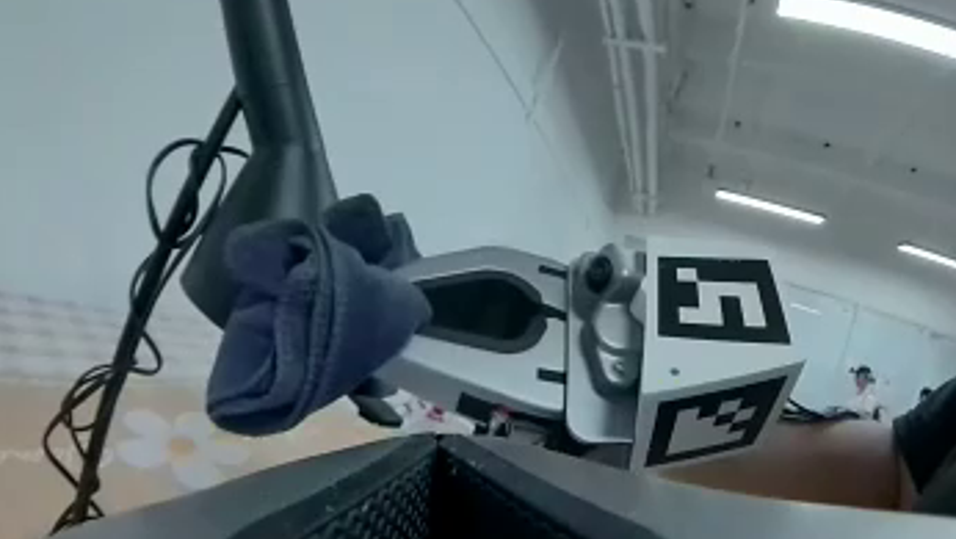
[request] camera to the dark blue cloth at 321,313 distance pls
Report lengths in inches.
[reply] Roughly 6.0 in.
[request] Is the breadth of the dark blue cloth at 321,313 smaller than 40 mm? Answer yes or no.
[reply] no
